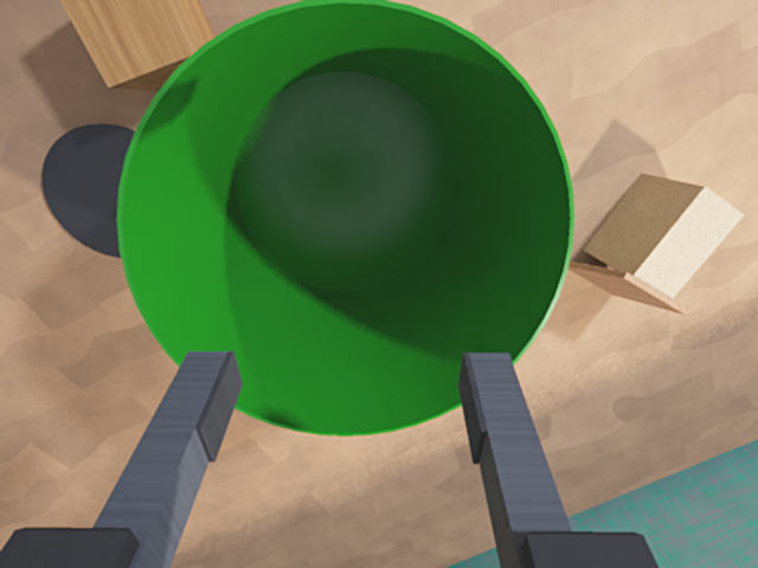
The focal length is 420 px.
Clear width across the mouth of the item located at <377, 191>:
199 mm
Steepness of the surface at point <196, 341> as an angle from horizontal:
90 degrees
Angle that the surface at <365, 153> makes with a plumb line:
90 degrees
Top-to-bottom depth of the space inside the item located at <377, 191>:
167 mm
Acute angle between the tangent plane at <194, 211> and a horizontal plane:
87 degrees
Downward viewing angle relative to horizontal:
67 degrees
